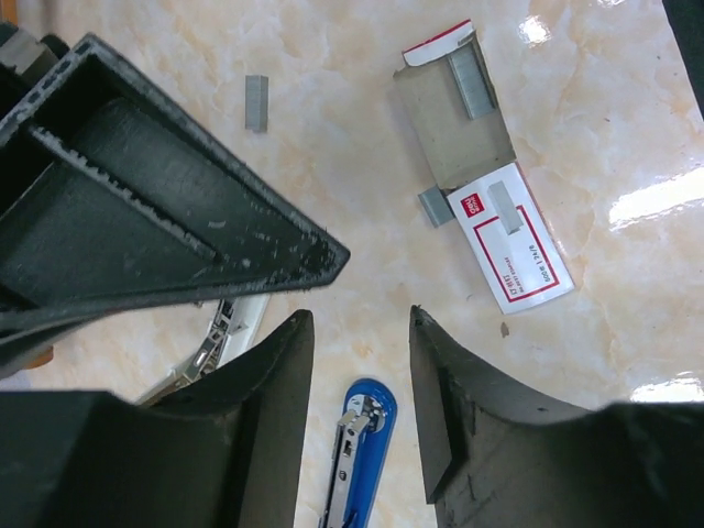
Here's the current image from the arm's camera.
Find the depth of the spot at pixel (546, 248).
20.8 centimetres.
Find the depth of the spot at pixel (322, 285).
11.9 centimetres.
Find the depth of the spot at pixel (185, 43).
30.5 centimetres.
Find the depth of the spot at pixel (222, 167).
10.9 centimetres.
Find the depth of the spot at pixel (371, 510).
31.7 centimetres.
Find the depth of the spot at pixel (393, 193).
25.6 centimetres.
